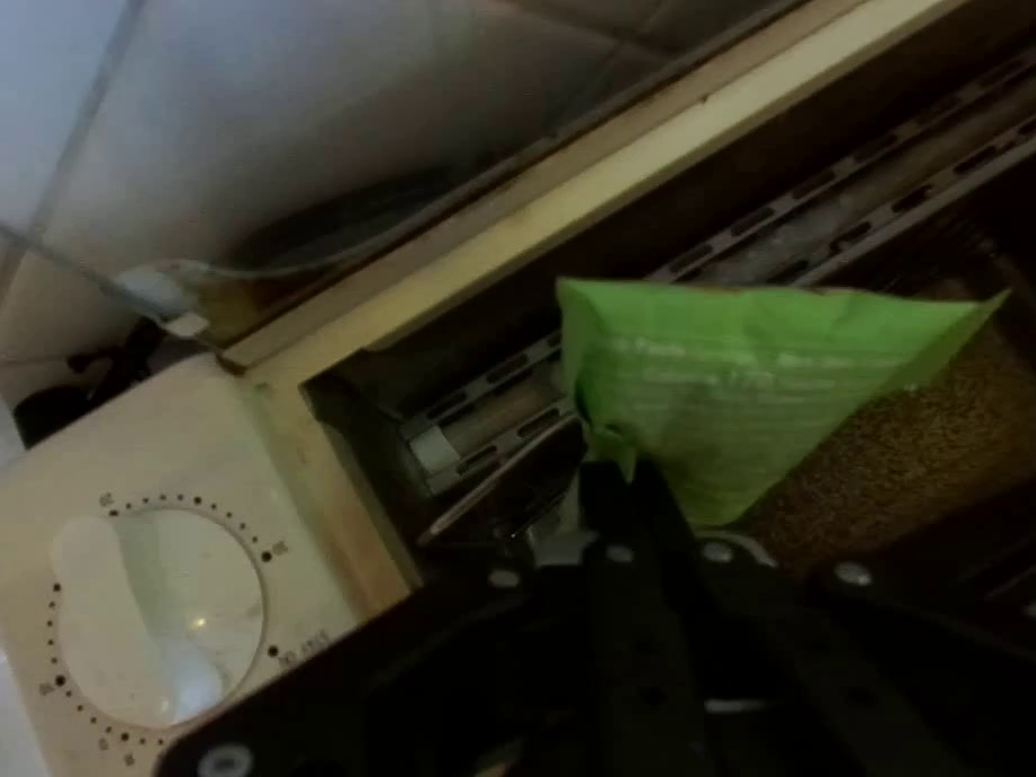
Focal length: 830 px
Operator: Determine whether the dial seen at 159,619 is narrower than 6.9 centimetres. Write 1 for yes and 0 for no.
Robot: 1
